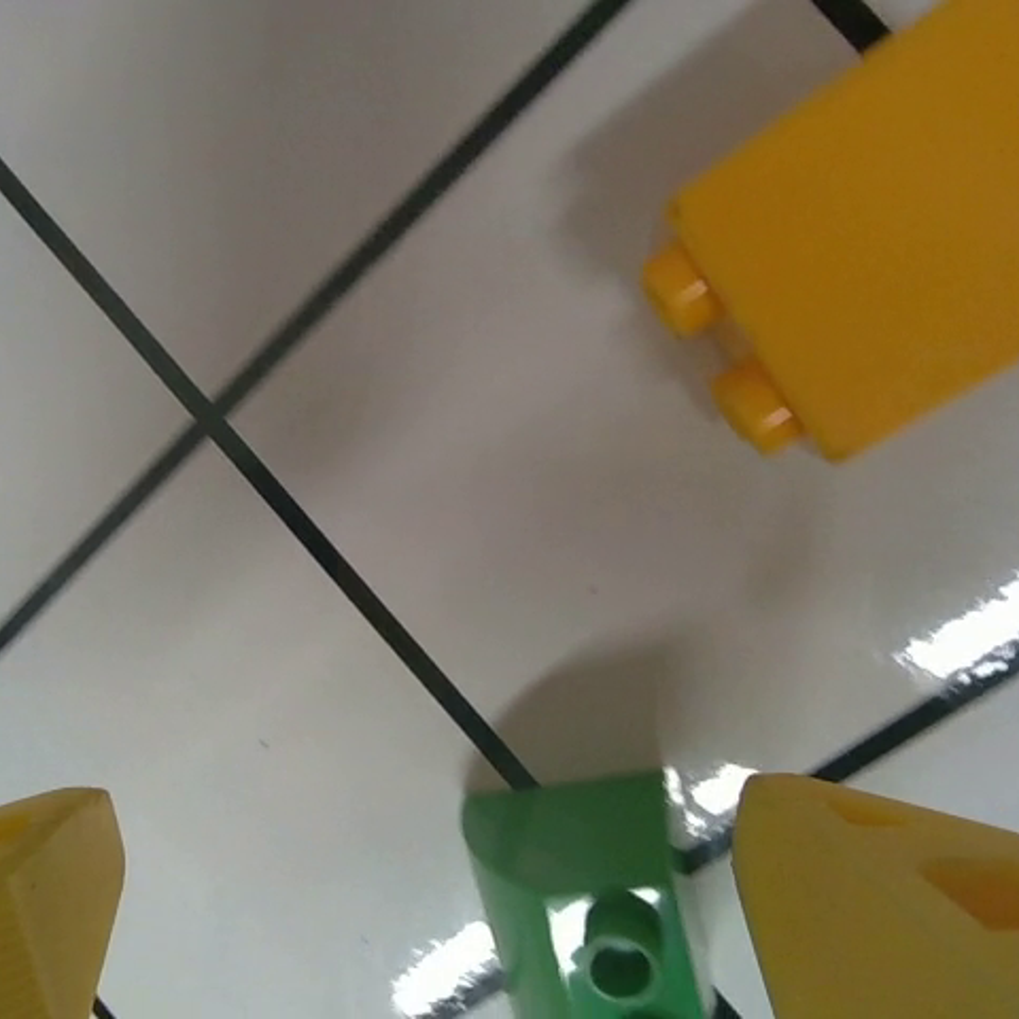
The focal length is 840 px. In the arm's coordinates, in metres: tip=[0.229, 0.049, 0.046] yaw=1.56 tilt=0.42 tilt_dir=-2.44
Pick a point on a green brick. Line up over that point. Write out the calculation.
Green brick: at (586, 909)
Spot straight below the gripper: (489, 705)
Error right in the image ~ 0.017 m
Error up in the image ~ -0.018 m
Image right, in the arm's axes = (cos(yaw), sin(yaw)) = (cos(1.56), sin(1.56)) = (0.011, 1.000)
Image up, in the arm's axes = (-sin(yaw), cos(yaw)) = (-1.000, 0.011)
Move = error right * image right + error up * image up = 0.017 * (0.011, 1.000) + (-0.018) * (-1.000, 0.011) = (0.018, 0.017) m
Goal = tip + move = (0.229, 0.049) + (0.018, 0.017) = (0.247, 0.066) m
Length of the move = sqrt(0.018**2 + 0.017**2) = 0.025 m
Lined up before the move (within 0.02 m)? 0.025 >= 0.02, so no
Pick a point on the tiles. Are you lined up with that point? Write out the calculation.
Tiles: at (45, 319)
Spot straight below the gripper: (489, 705)
Error right in the image ~ -0.074 m
Error up in the image ~ 0.061 m
Image right, in the arm's axes = (cos(yaw), sin(yaw)) = (cos(1.56), sin(1.56)) = (0.011, 1.000)
Image up, in the arm's axes = (-sin(yaw), cos(yaw)) = (-1.000, 0.011)
Move = error right * image right + error up * image up = -0.074 * (0.011, 1.000) + 0.061 * (-1.000, 0.011) = (-0.062, -0.073) m
Goal = tip + move = (0.229, 0.049) + (-0.062, -0.073) = (0.167, -0.024) m
Length of the move = sqrt((-0.062)**2 + (-0.073)**2) = 0.096 m
Lined up (within 0.02 m)? 0.096 >= 0.02, so no
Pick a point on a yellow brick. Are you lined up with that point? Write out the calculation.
Yellow brick: at (884, 245)
Spot straight below the gripper: (489, 705)
Error right in the image ~ 0.044 m
Error up in the image ~ 0.060 m
Image right, in the arm's axes = (cos(yaw), sin(yaw)) = (cos(1.56), sin(1.56)) = (0.011, 1.000)
Image up, in the arm's axes = (-sin(yaw), cos(yaw)) = (-1.000, 0.011)
Move = error right * image right + error up * image up = 0.044 * (0.011, 1.000) + 0.060 * (-1.000, 0.011) = (-0.060, 0.045) m
Goal = tip + move = (0.229, 0.049) + (-0.060, 0.045) = (0.169, 0.094) m
Length of the move = sqrt((-0.060)**2 + 0.045**2) = 0.075 m
Lined up (within 0.02 m)? 0.075 >= 0.02, so no
